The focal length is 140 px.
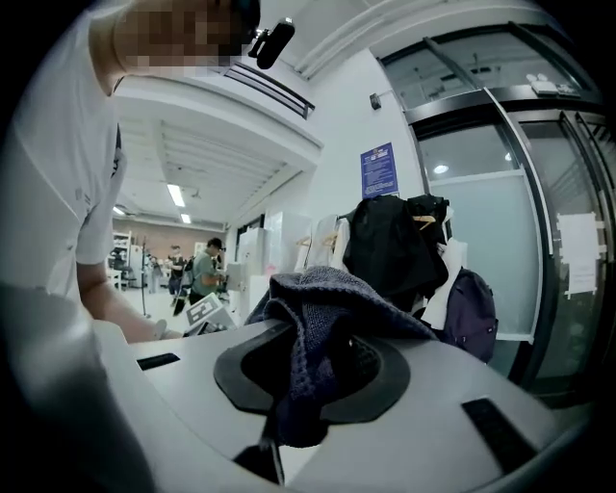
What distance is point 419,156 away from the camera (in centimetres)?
94.0

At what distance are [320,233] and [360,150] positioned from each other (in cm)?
87.0

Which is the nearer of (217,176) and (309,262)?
(309,262)

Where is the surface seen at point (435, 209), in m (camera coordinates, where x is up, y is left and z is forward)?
(0.155, -0.518, 0.511)

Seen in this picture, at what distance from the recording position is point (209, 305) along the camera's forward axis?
18.4 centimetres

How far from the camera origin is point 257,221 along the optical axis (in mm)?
3586

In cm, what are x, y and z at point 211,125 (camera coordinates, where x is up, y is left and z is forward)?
(113.7, 97.8, 97.4)

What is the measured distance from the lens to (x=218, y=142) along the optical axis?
1435 mm

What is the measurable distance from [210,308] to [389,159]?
4.264ft

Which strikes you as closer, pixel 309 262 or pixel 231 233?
pixel 309 262

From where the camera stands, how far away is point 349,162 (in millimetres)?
1248

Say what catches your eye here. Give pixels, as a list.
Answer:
- cloth [322,317]

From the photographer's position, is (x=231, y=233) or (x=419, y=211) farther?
(x=231, y=233)

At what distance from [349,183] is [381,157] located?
0.35m

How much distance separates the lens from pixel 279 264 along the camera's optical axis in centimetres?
136.0

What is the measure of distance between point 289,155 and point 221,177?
1.50 meters

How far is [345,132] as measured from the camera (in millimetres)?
1318

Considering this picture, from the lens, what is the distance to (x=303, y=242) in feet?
3.50
